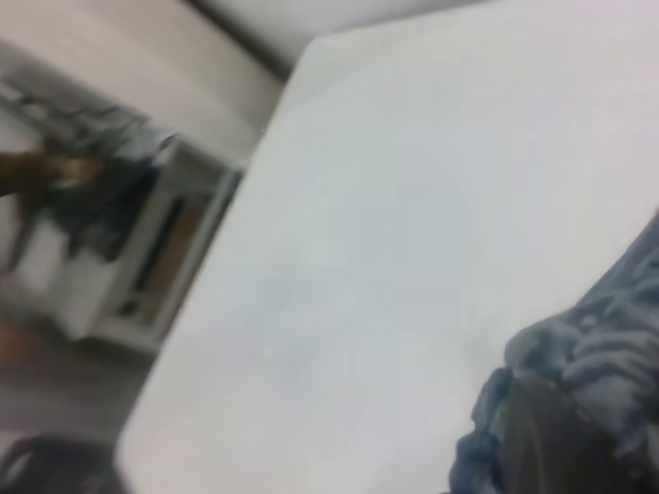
<question>Guess how far point x=528, y=388 is from the lens. Give it in cm.</question>
<answer>11.7 cm.</answer>
<question>If I'm looking through this camera, how far away is point x=71, y=112? Give it in cm.</question>
<answer>188.6 cm.</answer>
<question>Point x=117, y=195 vs point x=170, y=44: how much deeper into the scene is the first? Give it in cm.</question>
<answer>65.4 cm.</answer>
